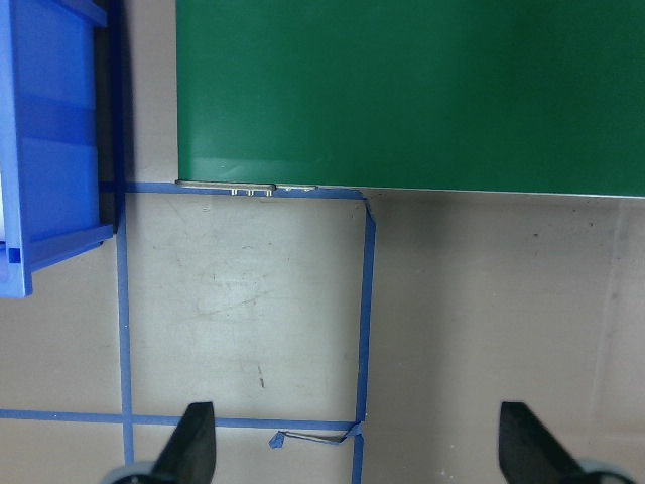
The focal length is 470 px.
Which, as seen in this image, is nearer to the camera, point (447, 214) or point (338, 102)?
point (338, 102)

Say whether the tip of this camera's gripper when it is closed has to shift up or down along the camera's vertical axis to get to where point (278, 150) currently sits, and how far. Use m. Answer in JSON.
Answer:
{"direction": "up", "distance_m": 0.132}

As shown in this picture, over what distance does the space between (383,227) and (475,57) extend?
0.171 metres

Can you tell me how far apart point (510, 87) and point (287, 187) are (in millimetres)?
195

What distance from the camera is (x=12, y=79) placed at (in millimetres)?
310

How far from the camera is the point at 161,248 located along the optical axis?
463mm

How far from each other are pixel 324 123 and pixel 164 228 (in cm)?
19.6

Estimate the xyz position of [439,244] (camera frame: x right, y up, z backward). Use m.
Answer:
(0.111, -0.003, -0.460)

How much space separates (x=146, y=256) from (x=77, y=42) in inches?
7.86

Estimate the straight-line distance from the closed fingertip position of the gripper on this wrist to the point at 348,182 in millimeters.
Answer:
247

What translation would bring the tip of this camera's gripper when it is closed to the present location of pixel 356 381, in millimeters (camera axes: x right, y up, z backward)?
(19, -87, -323)

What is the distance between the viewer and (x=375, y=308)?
1.545 ft

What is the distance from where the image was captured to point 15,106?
314 millimetres

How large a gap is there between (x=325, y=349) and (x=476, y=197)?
0.702ft

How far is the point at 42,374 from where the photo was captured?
48.4 cm

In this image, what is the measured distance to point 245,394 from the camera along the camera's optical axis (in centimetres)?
48.6

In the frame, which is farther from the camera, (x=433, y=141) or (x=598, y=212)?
(x=598, y=212)

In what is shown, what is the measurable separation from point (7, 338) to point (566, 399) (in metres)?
0.582

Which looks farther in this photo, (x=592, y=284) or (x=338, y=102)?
(x=592, y=284)

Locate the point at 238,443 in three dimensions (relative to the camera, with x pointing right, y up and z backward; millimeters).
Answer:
(-94, -215, -495)

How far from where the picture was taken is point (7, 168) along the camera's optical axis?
1.051 feet

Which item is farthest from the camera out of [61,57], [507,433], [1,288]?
[61,57]

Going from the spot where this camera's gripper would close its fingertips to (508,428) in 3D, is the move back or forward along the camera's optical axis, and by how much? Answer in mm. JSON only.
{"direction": "back", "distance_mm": 22}

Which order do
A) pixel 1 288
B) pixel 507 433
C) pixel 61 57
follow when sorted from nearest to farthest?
pixel 507 433 < pixel 1 288 < pixel 61 57

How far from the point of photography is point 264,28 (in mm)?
365

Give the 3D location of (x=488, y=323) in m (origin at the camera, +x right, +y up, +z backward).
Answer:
(0.163, -0.083, -0.472)

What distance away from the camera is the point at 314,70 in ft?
1.214
